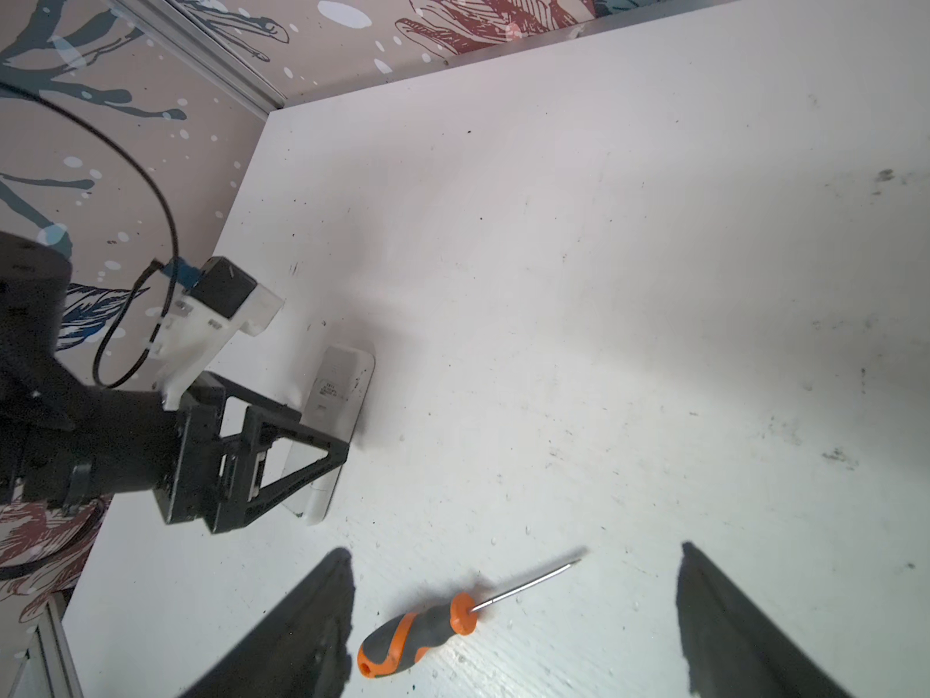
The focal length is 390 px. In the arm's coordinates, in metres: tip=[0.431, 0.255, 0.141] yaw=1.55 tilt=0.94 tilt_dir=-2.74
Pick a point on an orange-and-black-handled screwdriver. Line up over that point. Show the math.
Orange-and-black-handled screwdriver: at (419, 634)
Spot straight below the gripper: (634, 531)
Error right in the image ≈ -0.122 m
Error up in the image ≈ -0.053 m
Image right, in the arm's axes = (cos(yaw), sin(yaw)) = (cos(1.55), sin(1.55)) = (0.021, 1.000)
Image up, in the arm's axes = (-sin(yaw), cos(yaw)) = (-1.000, 0.021)
Move = error right · image right + error up · image up = -0.122 · (0.021, 1.000) + (-0.053) · (-1.000, 0.021) = (0.050, -0.123) m
New position = tip + move = (0.431, 0.255) + (0.050, -0.123) = (0.481, 0.132) m
Length of the move = √(0.050² + (-0.123)²) = 0.133 m
Already lined up (within 0.02 m)? 0.133 ≥ 0.02, so no
